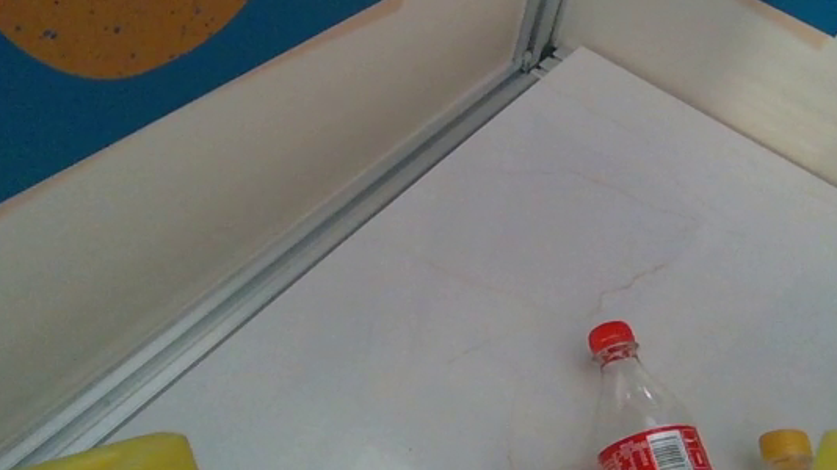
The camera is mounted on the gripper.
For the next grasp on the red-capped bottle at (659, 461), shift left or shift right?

Right.

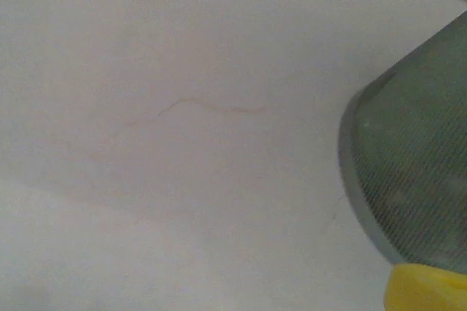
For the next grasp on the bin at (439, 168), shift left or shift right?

Right.

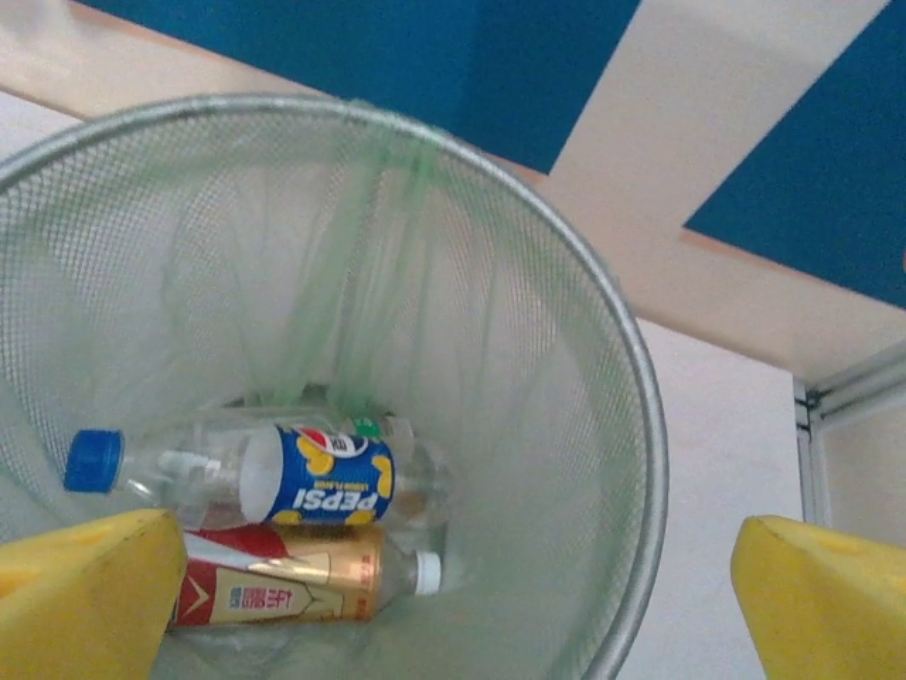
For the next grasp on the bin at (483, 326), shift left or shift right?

Right.

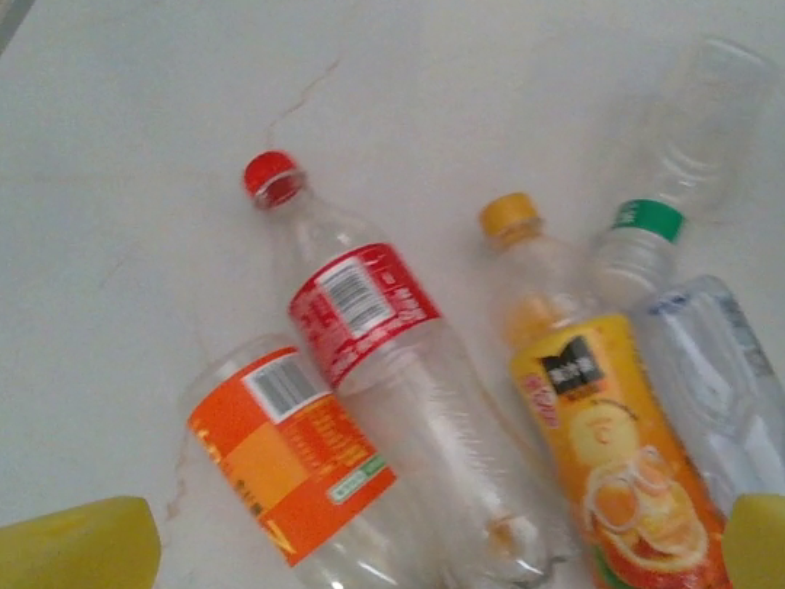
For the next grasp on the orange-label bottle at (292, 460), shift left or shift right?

Left.

